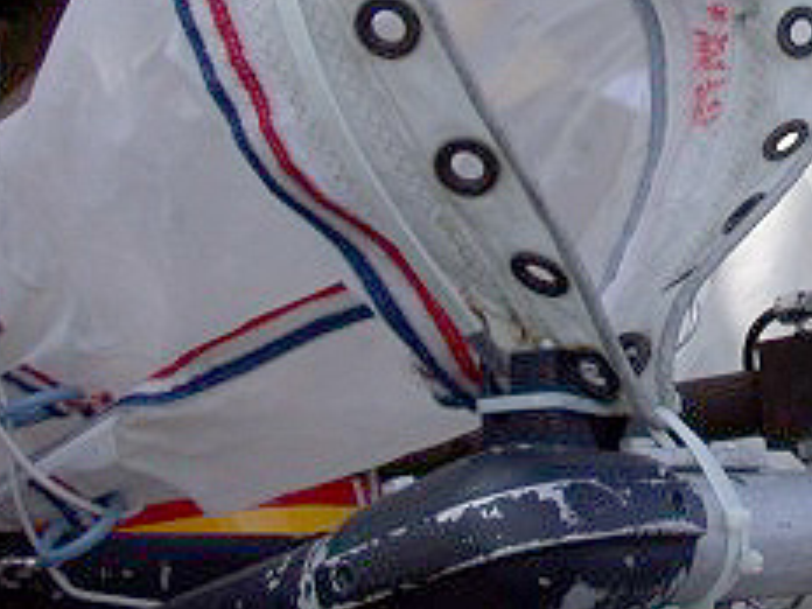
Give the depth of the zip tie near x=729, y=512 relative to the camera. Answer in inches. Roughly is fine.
61 in
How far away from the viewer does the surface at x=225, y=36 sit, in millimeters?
1589 mm
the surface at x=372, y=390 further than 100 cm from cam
yes
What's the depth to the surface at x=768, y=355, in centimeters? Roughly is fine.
191 cm
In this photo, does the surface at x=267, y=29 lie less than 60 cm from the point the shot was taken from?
no
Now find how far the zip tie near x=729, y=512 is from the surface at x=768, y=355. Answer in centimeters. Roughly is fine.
36 cm
